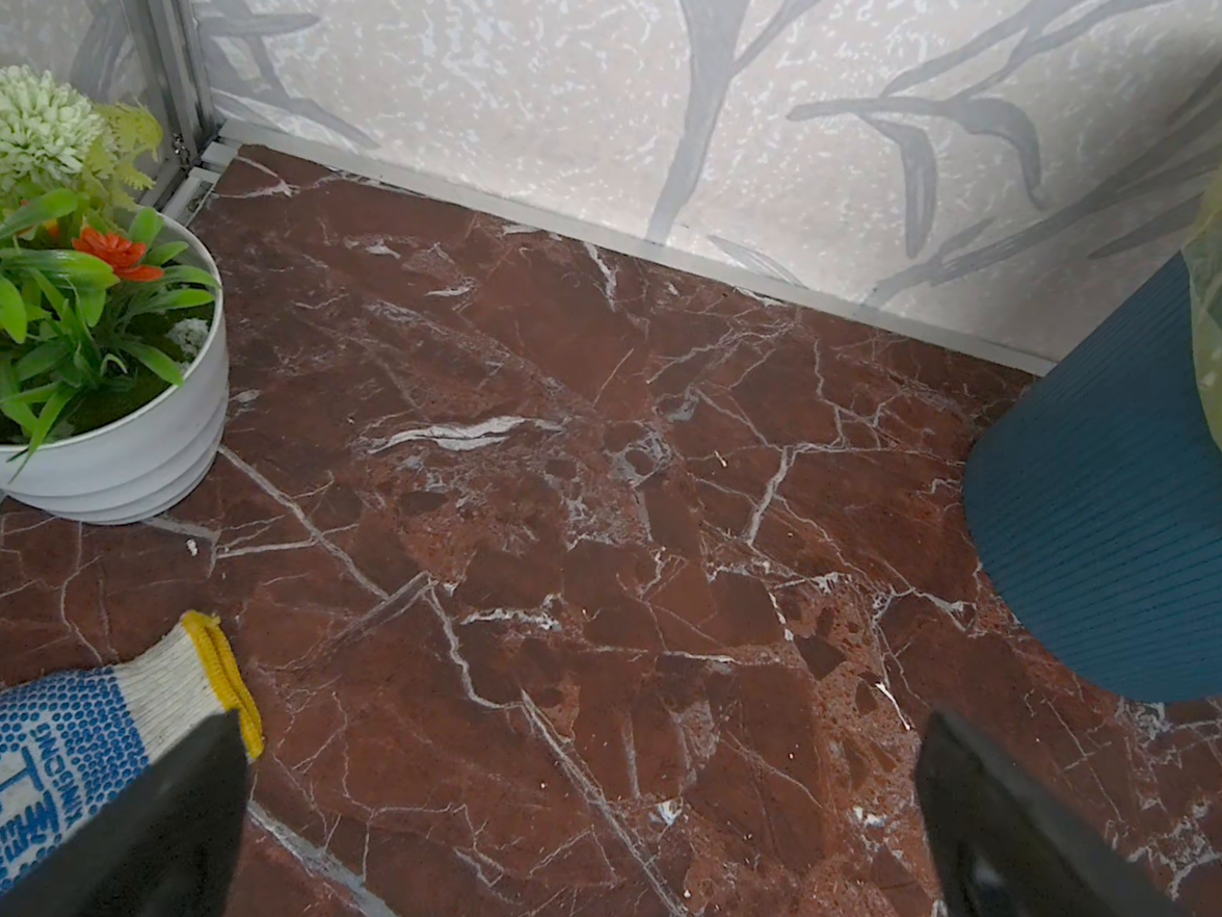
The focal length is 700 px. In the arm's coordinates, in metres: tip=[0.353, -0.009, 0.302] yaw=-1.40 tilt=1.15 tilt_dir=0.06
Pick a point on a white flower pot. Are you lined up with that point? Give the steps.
White flower pot: at (105, 449)
Where the gripper would land if lowered vertically: (430, 896)
Offset right in the picture ~ -0.156 m
Offset up in the picture ~ 0.136 m
Picture right, in the arm's axes = (cos(yaw), sin(yaw)) = (cos(-1.40), sin(-1.40)) = (0.170, -0.985)
Picture up, in the arm's axes = (-sin(yaw), cos(yaw)) = (0.985, 0.170)
Move = offset right * picture right + offset up * picture up = -0.156 * (0.170, -0.985) + 0.136 * (0.985, 0.170) = (0.107, 0.177) m
New position = tip + move = (0.353, -0.009) + (0.107, 0.177) = (0.460, 0.168) m
Length of the move = sqrt(0.107**2 + 0.177**2) = 0.207 m
Lined up (within 0.02 m)? 0.207 >= 0.02, so no
